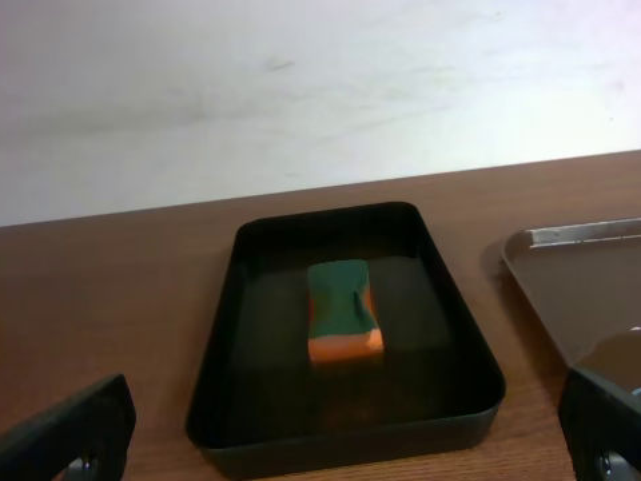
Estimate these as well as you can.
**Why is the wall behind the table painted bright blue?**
It isn't blue; it's whitish.

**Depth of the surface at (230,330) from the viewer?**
about 0.366 meters

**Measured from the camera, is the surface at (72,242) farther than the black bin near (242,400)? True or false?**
true

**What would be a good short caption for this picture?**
Sponge in a black tray

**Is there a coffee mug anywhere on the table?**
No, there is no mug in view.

